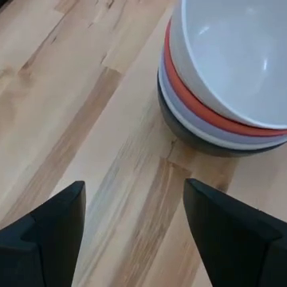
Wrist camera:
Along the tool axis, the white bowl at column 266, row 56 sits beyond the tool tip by 16.1 cm.
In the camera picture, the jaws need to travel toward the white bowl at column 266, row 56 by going up.
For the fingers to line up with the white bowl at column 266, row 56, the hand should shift 13.8 cm right.
